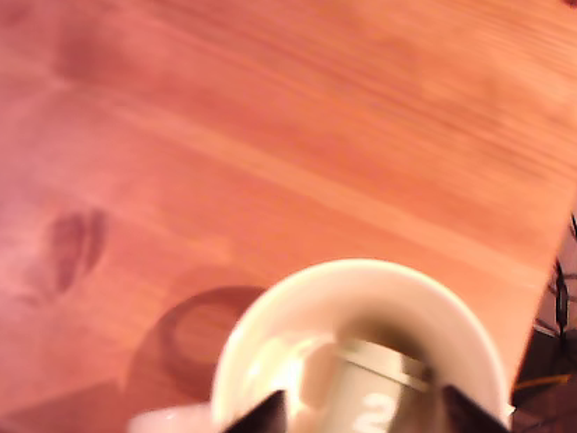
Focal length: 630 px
Query: What's the depth to the point at (502,390) in centimeters? Leave out the unit.
Result: 16.8
Query: Between the point at (250,20) and the point at (24,386), what's closest to the camera?
Result: point at (24,386)
Query: Please determine how far apart the point at (24,386) and the point at (250,20) are. Report lengths in centimeters. Leave out the unit.
Result: 18.8
